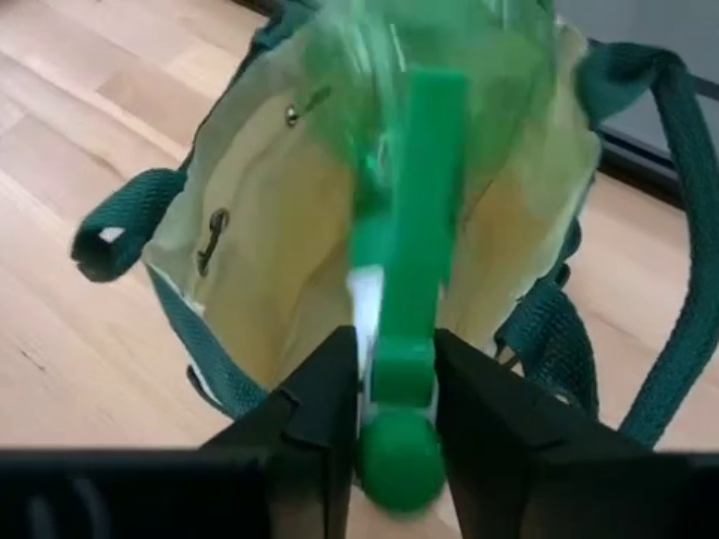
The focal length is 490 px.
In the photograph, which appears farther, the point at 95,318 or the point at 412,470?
the point at 95,318

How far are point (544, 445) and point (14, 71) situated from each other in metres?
0.497

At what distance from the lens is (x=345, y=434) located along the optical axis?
78 millimetres

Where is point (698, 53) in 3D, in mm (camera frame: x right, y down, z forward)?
(1099, -701, 1571)

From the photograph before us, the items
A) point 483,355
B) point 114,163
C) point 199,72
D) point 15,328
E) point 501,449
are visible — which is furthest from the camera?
point 199,72

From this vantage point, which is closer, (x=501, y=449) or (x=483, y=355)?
(x=501, y=449)

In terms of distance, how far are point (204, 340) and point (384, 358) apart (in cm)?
7.0

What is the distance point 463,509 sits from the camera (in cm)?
8.5

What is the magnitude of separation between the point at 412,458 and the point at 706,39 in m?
2.052

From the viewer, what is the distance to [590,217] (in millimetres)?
313

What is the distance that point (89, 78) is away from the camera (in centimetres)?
39.0

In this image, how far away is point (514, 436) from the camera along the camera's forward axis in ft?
0.210

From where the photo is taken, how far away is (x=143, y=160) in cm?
34.6

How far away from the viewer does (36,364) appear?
27.7 centimetres

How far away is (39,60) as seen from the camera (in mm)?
402

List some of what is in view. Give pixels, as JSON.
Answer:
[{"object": "gardening bag", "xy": [262, 256]}]

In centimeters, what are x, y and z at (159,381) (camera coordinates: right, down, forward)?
(-11.2, 6.3, 27.0)

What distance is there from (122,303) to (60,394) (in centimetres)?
6.0
